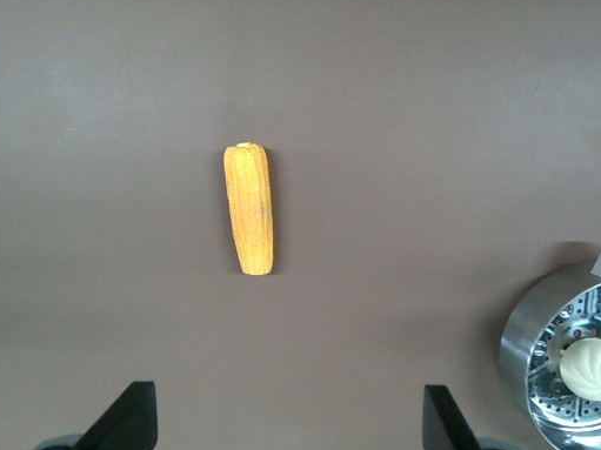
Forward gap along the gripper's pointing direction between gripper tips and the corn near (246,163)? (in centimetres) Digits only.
35.9
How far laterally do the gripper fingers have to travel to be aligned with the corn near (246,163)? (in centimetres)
7.3 to the left
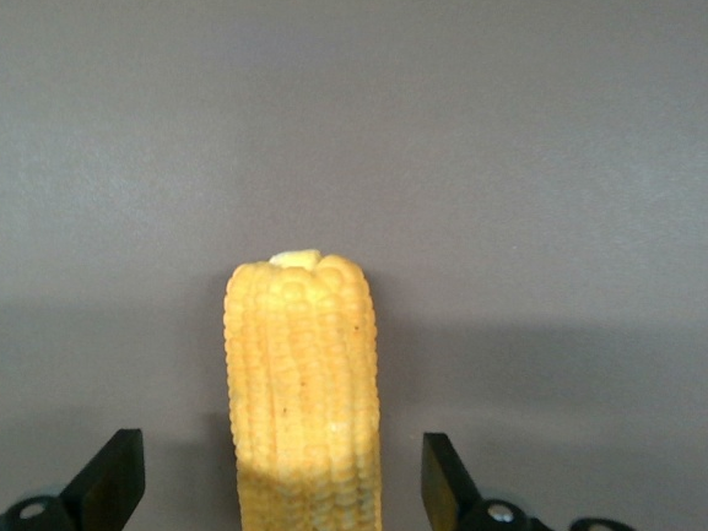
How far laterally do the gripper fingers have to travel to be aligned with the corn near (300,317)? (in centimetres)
0.5 to the right
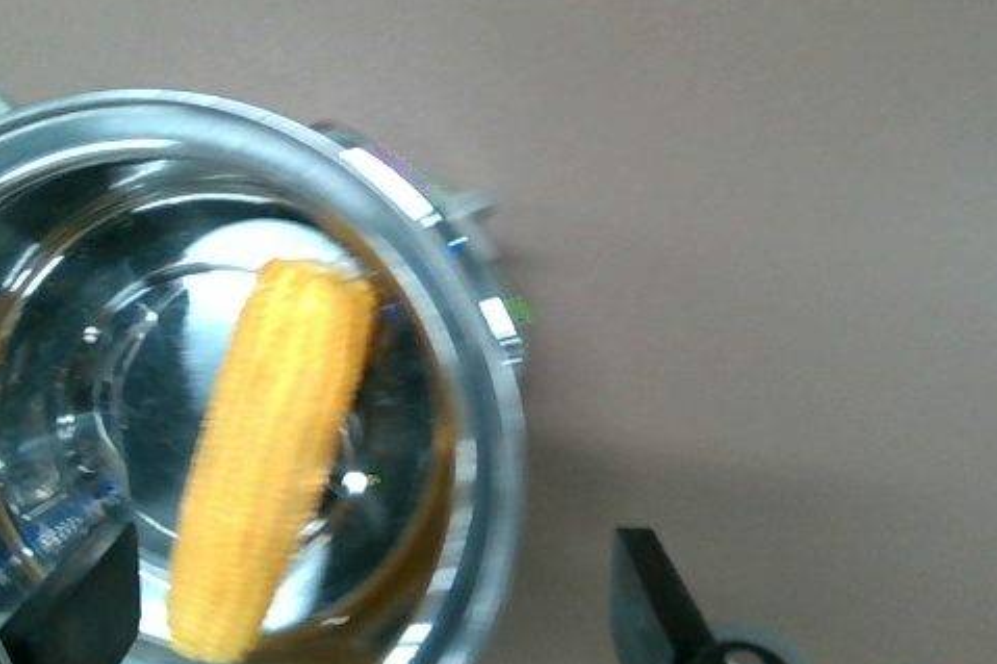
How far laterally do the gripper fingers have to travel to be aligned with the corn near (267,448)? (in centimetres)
4.5 to the left
